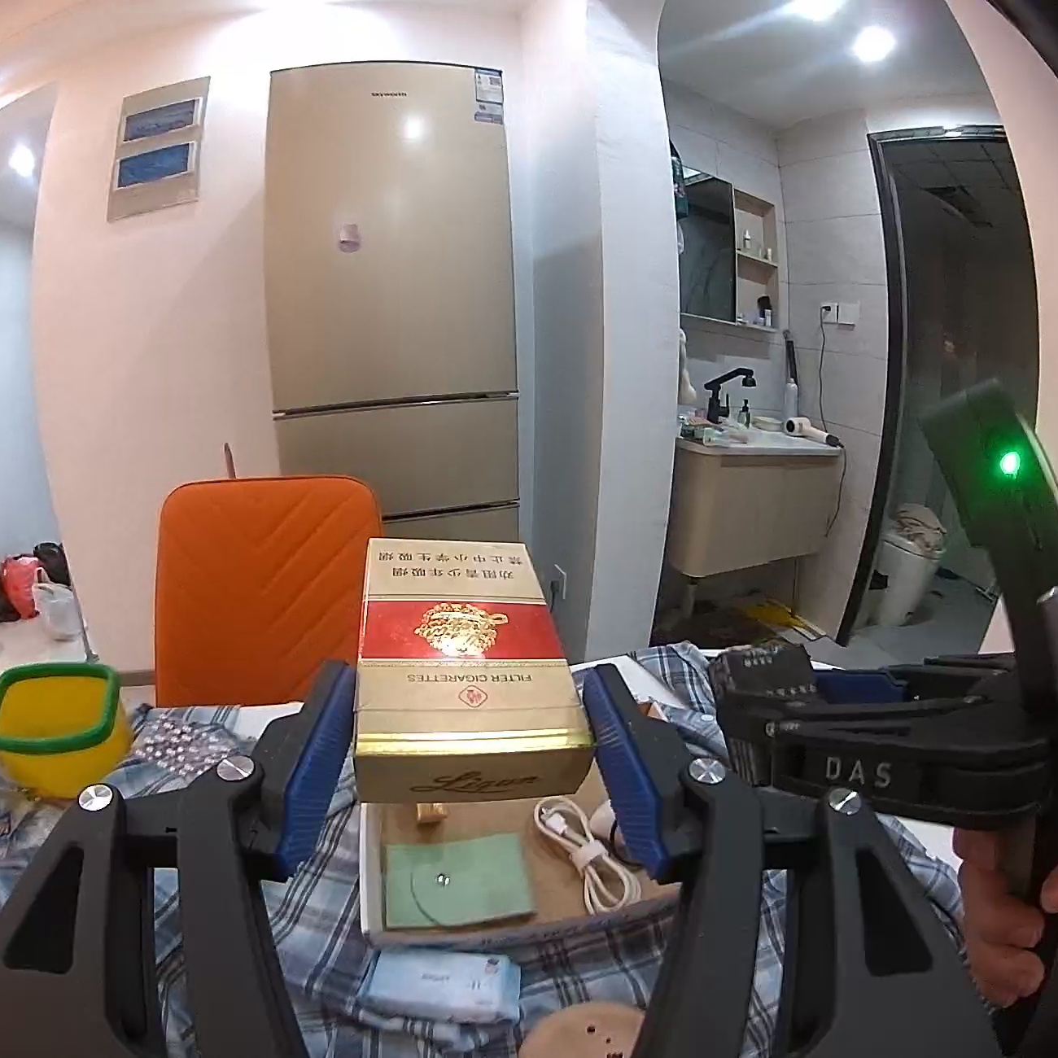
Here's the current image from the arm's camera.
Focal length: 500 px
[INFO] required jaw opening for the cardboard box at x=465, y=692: 5.2 cm
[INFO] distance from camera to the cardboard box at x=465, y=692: 11.2 cm
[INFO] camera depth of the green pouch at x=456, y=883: 27.4 cm
